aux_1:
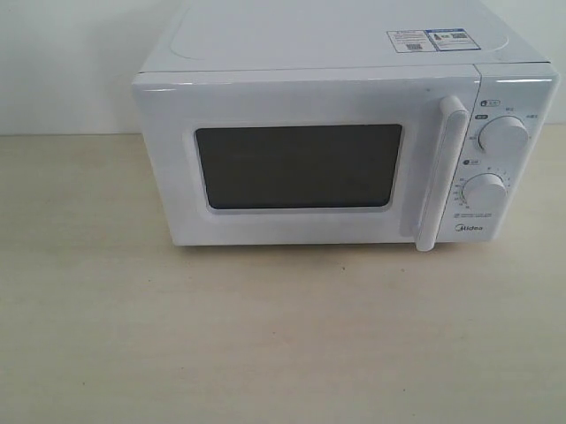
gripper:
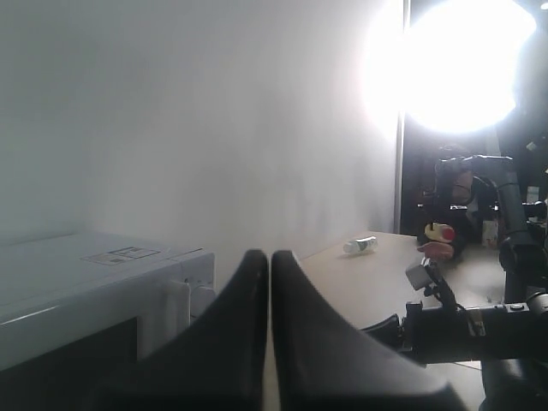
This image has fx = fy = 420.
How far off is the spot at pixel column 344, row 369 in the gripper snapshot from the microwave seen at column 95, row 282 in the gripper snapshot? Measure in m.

0.50 m

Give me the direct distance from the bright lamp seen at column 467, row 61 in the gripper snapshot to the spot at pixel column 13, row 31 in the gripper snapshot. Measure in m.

2.22 m

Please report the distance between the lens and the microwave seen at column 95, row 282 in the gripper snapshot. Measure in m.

0.50 m

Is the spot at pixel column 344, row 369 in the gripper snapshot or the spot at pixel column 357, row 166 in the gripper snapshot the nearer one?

The spot at pixel column 344, row 369 in the gripper snapshot

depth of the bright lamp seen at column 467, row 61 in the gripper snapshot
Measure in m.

2.30 m

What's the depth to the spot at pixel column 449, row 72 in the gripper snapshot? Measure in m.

2.36 m

